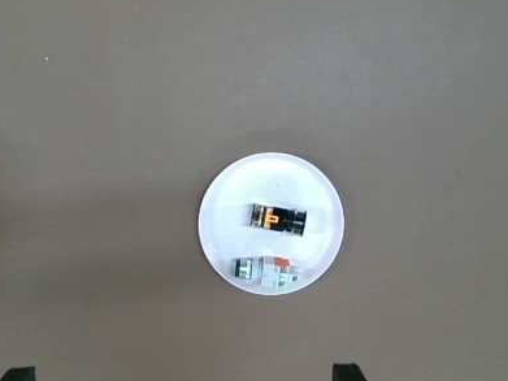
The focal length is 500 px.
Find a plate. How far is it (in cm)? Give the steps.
Location: (279, 180)
Edge pixels: (199, 223), (343, 223)
Apparent size = 343 - 199 = 144 px
Actual size ≈ 18.5 cm
Depth = focal length × actual size / apparent size = 500 × 18.5 / 144 = 64.2 cm
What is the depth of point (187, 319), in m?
0.68
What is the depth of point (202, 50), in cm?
63.2
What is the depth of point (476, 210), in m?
0.65
